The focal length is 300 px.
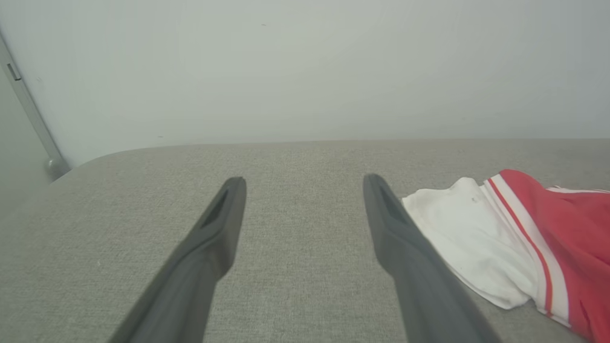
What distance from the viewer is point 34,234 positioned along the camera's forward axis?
0.316m

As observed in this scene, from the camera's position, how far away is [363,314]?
21.0 centimetres

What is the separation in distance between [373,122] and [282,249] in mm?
447

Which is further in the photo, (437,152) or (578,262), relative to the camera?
(437,152)

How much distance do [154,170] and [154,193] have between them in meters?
0.069

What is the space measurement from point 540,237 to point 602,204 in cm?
7.2

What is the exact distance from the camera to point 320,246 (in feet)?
0.871

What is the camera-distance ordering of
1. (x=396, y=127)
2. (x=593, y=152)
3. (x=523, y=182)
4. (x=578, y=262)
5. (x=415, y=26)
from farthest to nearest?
(x=396, y=127) → (x=415, y=26) → (x=593, y=152) → (x=523, y=182) → (x=578, y=262)

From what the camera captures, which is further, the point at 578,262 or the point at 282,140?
the point at 282,140

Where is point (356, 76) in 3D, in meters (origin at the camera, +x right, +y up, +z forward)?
(0.105, 0.193, 0.590)

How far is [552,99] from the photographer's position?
0.582 m

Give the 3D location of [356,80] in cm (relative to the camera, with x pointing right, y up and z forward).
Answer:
(10.6, 18.8, 59.3)

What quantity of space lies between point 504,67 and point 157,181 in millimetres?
650

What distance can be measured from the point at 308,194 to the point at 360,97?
35.0cm

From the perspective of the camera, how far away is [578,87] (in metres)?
0.564

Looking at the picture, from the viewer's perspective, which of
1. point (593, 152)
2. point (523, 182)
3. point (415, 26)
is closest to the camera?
point (523, 182)

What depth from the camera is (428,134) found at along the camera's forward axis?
642 millimetres

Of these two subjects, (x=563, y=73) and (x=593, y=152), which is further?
(x=563, y=73)

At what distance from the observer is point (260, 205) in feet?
1.056

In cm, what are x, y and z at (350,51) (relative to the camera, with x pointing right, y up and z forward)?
(9.0, 23.5, 56.6)

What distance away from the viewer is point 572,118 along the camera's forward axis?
59.8 cm

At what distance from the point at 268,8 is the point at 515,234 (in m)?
0.526

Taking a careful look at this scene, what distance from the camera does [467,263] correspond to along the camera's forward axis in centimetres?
23.1
